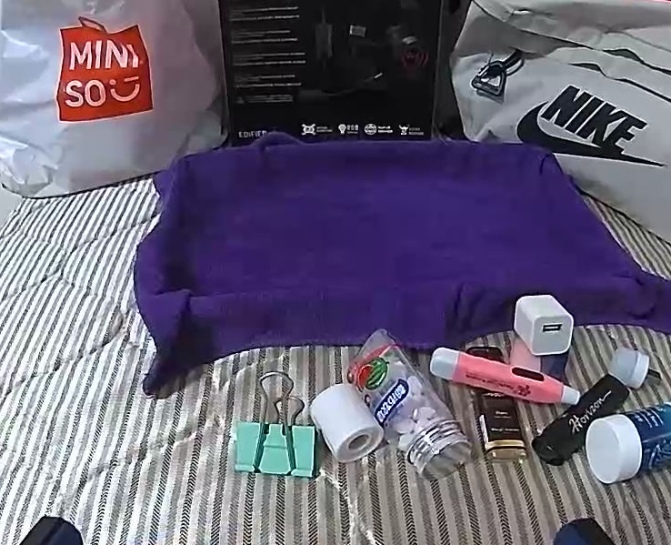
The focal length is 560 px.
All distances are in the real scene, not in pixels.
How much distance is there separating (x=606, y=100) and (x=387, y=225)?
0.767ft

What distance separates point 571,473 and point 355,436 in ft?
0.400

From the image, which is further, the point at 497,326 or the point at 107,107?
the point at 107,107

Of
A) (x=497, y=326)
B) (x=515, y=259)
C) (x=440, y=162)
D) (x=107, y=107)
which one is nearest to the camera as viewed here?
(x=497, y=326)

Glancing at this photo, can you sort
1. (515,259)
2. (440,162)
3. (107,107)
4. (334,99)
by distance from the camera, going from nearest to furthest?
1. (515,259)
2. (107,107)
3. (440,162)
4. (334,99)

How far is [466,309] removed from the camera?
0.335 meters

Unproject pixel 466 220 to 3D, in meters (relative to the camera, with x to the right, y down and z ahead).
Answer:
(0.108, -0.045, 0.454)

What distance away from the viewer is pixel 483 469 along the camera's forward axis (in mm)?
276

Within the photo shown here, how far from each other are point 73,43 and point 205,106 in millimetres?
152

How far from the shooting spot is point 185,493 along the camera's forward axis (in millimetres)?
265

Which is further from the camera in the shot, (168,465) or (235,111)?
(235,111)

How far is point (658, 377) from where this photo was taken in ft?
1.041

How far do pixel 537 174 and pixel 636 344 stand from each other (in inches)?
7.59

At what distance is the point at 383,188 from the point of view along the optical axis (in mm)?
493

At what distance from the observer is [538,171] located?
48.1 cm

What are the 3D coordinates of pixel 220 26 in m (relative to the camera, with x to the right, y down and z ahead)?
(-0.107, -0.239, 0.494)

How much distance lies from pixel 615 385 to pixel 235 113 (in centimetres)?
43.2

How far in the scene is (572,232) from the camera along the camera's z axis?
0.426 m

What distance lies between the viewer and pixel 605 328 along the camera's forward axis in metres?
0.361

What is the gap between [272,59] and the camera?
0.518 m

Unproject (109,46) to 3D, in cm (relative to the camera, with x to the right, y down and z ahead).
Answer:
(-18.7, -19.8, 42.1)

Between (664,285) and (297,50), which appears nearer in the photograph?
(664,285)

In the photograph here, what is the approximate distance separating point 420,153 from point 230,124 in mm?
199
